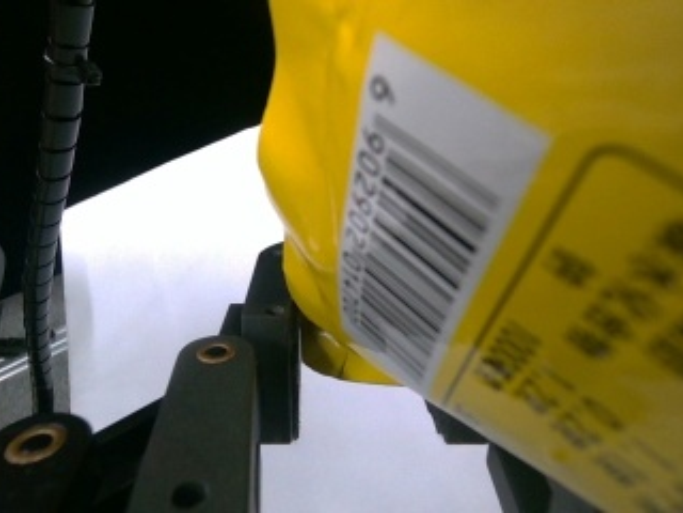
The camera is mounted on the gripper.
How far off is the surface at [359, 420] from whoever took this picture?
Estimated at 0.217 meters.

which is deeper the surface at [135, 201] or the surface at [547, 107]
The surface at [135, 201] is further.

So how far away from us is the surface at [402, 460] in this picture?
Close to 0.201 meters.

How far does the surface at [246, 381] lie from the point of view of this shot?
0.073 meters, roughly.

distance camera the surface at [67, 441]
Its depth is about 0.062 meters.

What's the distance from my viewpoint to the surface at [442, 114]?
0.048 meters, roughly.

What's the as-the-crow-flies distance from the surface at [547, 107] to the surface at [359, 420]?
Looks like 0.197 meters.

